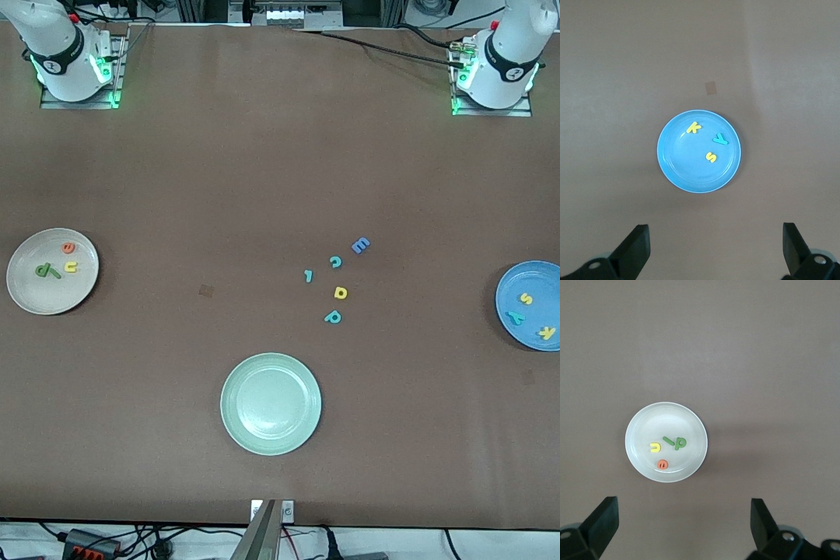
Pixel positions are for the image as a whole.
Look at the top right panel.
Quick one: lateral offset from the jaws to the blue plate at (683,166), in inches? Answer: The off-center distance of the blue plate at (683,166) from the gripper centerline is 4.3 in left.
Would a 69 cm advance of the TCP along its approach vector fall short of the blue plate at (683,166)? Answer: no
